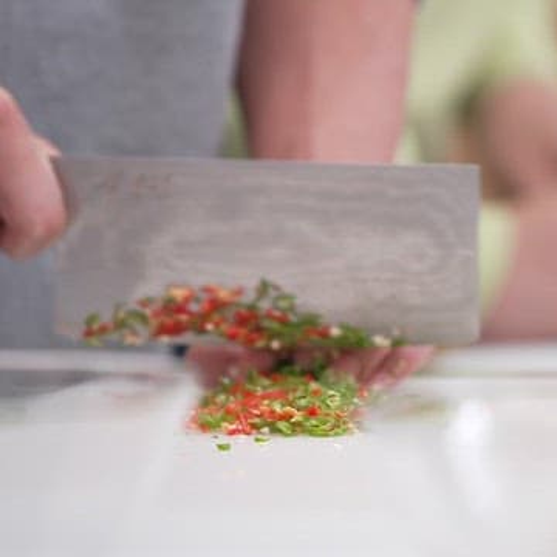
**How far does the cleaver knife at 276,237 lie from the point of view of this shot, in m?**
1.157 meters

